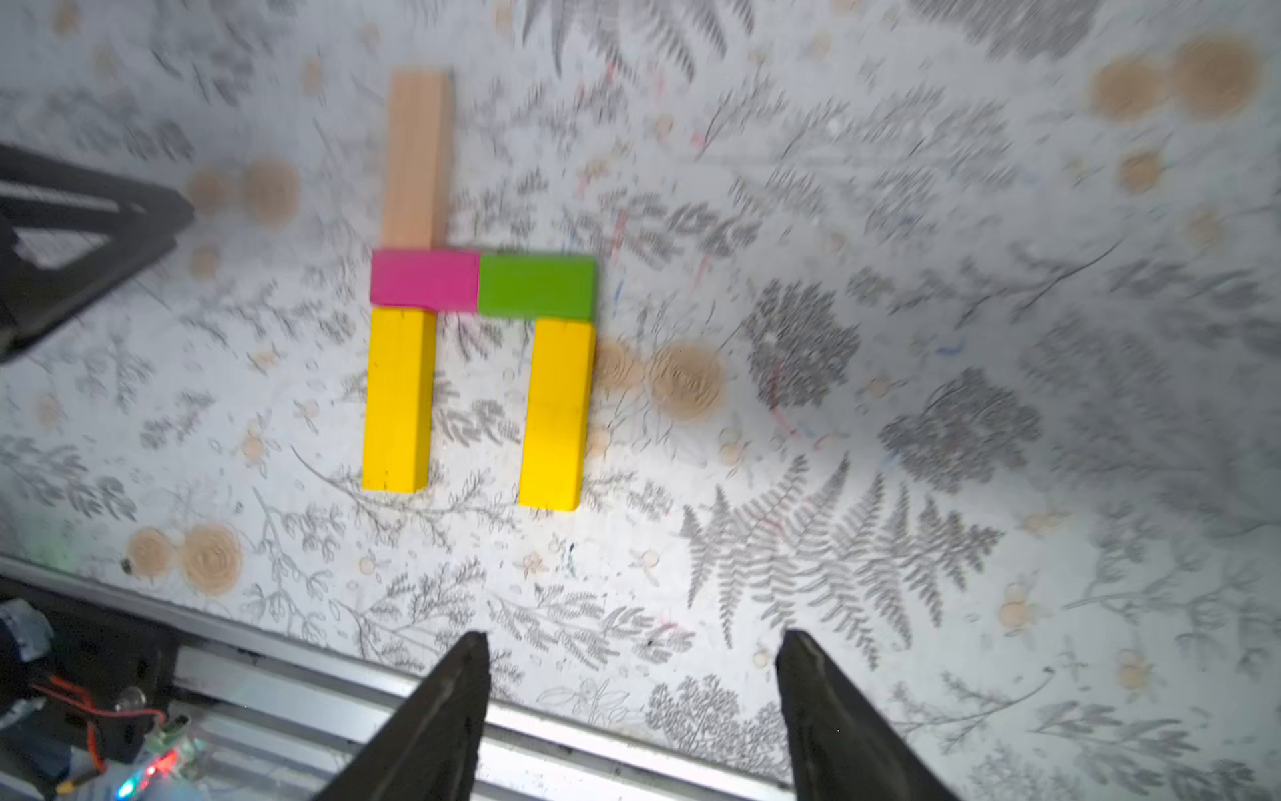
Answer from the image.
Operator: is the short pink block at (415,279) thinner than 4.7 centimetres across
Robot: Yep.
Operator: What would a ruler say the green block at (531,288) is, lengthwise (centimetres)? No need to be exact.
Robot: 6 centimetres.
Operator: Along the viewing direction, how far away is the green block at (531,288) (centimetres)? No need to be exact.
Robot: 23 centimetres.
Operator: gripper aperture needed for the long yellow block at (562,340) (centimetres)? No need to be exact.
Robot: 3 centimetres.
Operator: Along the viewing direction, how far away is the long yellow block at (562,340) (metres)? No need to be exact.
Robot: 0.23 metres.
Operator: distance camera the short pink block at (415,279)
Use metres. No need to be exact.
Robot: 0.24 metres.
